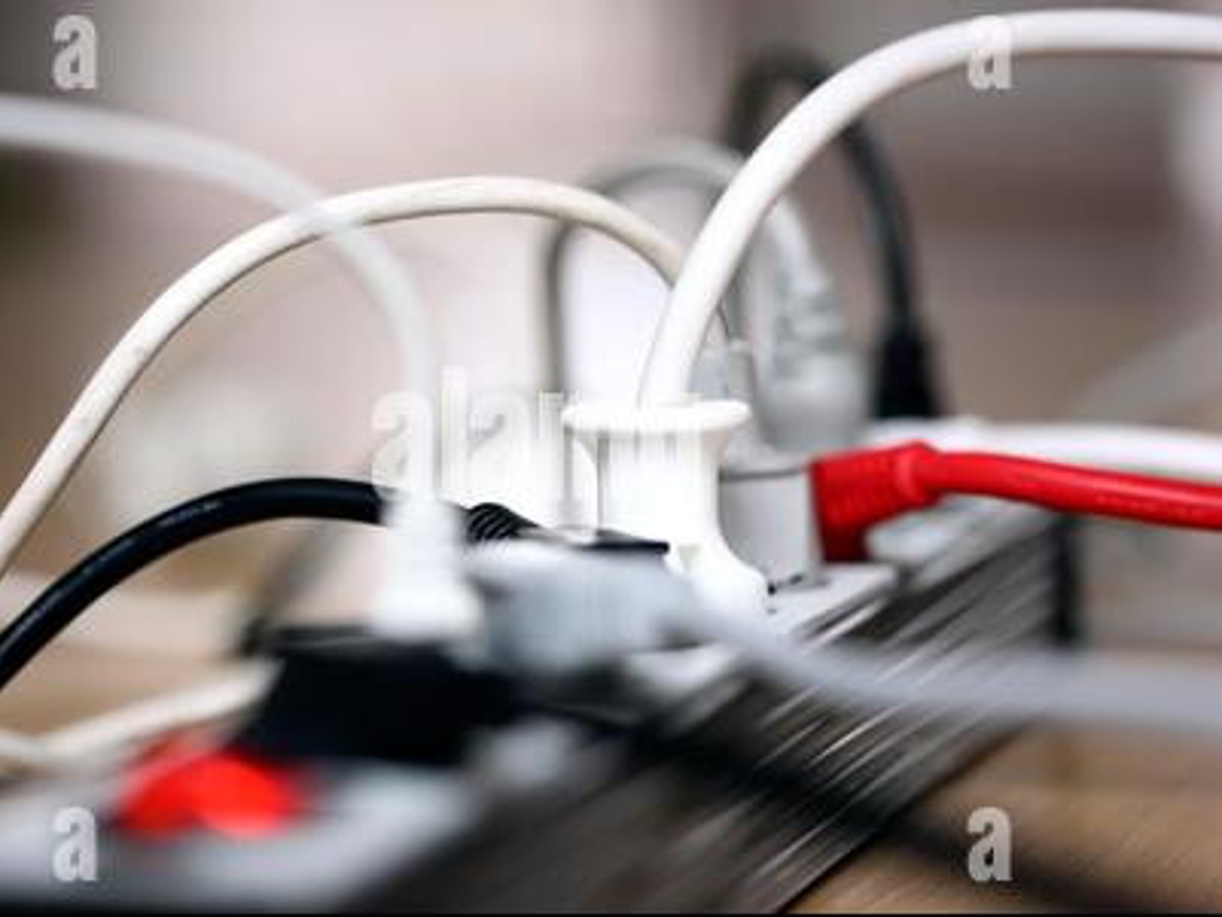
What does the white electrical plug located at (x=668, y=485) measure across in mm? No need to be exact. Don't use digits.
Thirty-eight millimetres.
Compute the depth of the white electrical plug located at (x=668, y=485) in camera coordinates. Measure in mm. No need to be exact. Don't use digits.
Five hundred twenty-five millimetres.
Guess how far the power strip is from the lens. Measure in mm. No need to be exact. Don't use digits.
Four hundred seventy-three millimetres.
